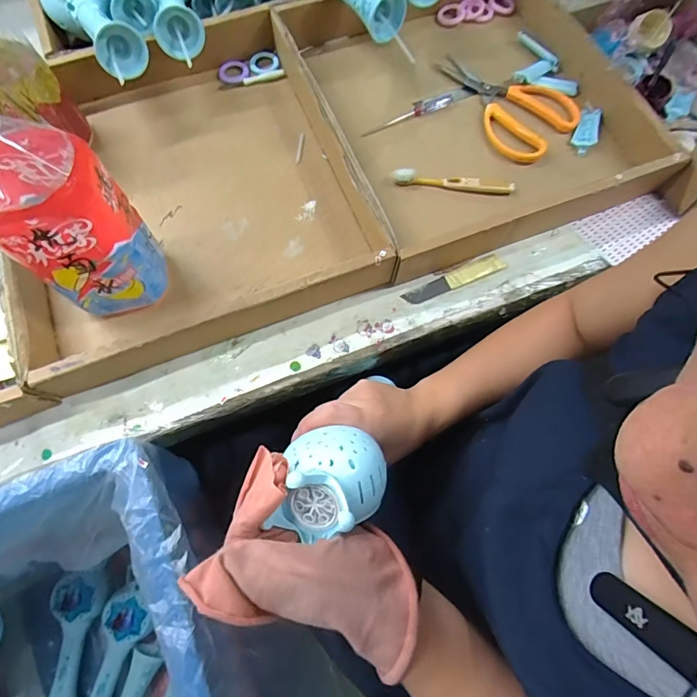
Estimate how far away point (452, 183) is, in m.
0.481
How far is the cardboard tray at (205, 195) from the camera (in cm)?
46.6
